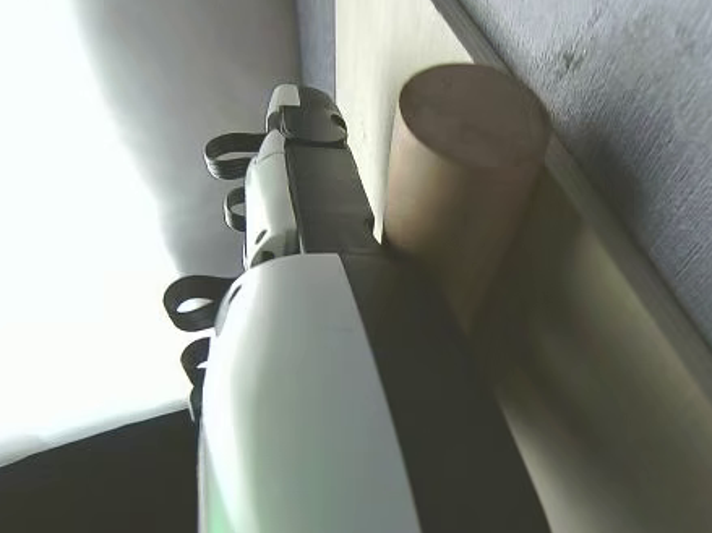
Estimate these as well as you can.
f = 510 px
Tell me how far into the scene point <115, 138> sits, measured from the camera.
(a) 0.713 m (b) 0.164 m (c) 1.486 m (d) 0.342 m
d
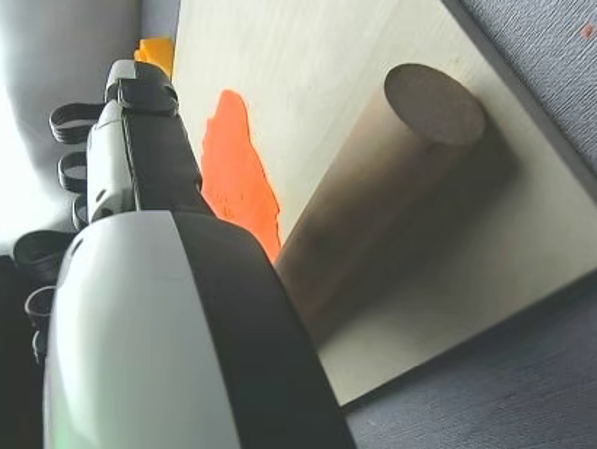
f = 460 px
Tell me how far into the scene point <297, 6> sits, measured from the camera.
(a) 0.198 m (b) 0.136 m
a
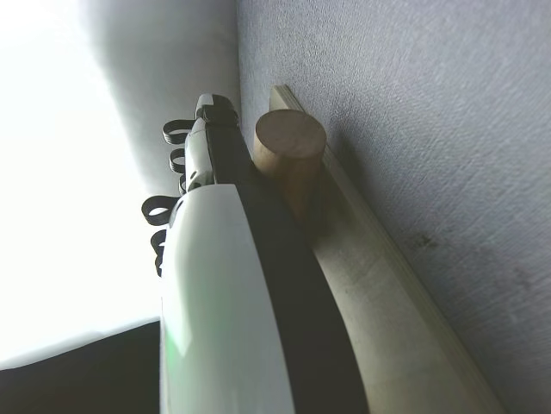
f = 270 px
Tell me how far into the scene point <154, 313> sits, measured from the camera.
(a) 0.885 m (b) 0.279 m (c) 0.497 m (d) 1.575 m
c
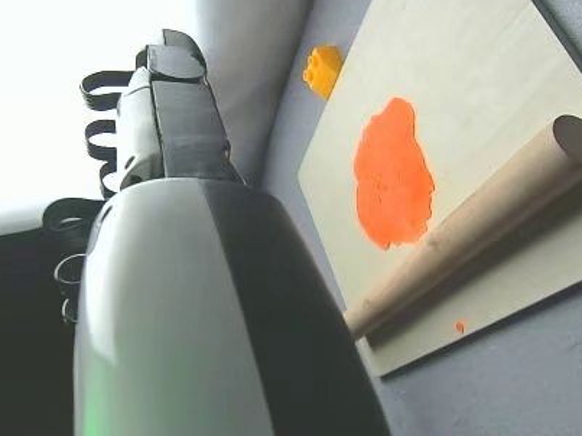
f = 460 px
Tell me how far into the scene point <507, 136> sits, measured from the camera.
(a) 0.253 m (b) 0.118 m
a
